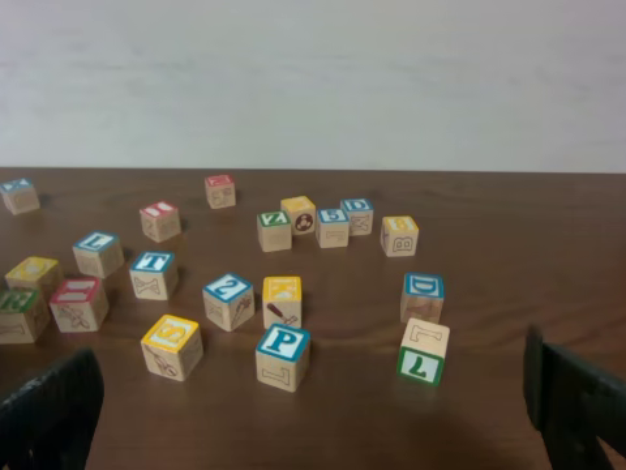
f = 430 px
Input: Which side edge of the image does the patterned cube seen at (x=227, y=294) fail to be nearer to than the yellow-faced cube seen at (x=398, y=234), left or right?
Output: right
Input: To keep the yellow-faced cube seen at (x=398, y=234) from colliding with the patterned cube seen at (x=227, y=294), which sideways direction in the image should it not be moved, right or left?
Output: left
